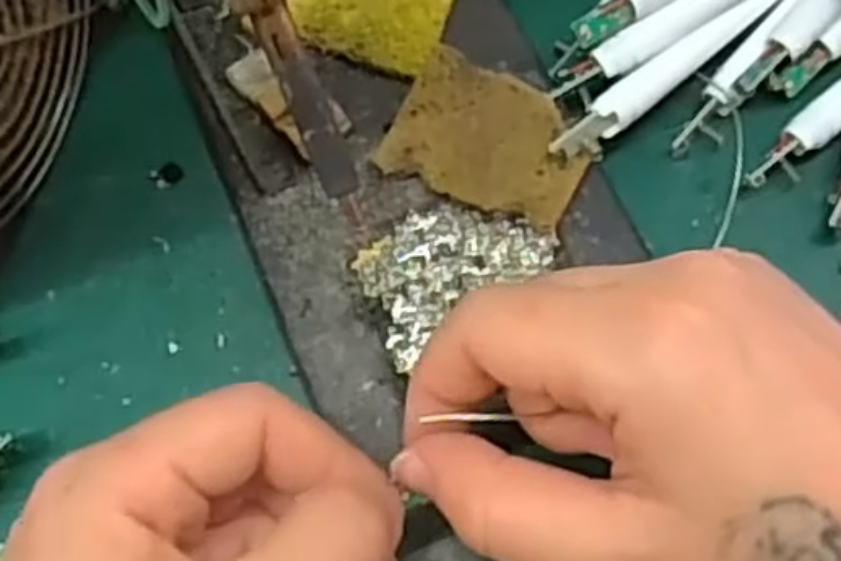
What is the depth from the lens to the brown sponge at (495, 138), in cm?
30.7
